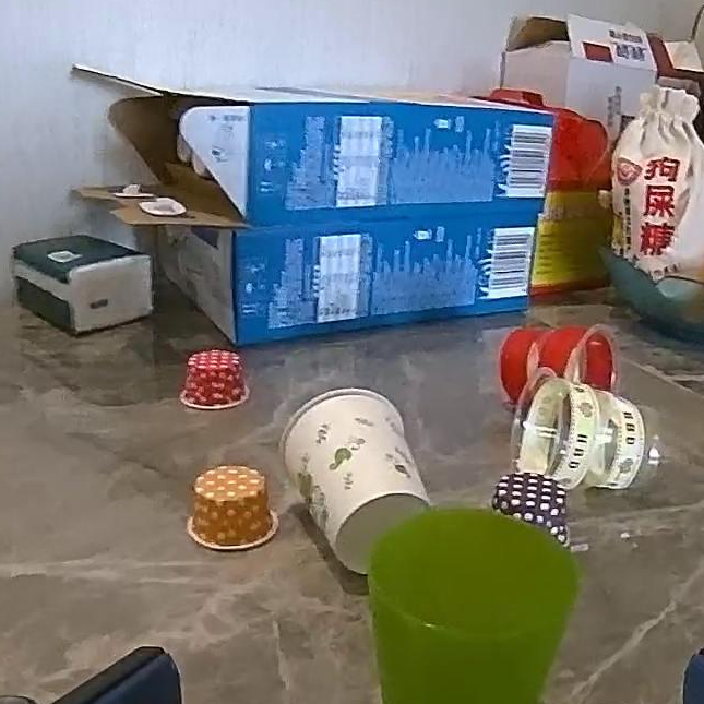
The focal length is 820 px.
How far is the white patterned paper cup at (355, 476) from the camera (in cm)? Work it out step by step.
Real size ≈ 6.1 cm
Edge pixels: (305, 506), (409, 446)
Apparent size = √((409 − 305)² + (506 − 446)²) = 120 px
Distance from the camera = focal length × real size ÷ apparent size = 820 × 6.1 ÷ 120 = 41.7 cm
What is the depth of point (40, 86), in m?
0.690
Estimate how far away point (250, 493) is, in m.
0.422
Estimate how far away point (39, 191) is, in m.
0.741
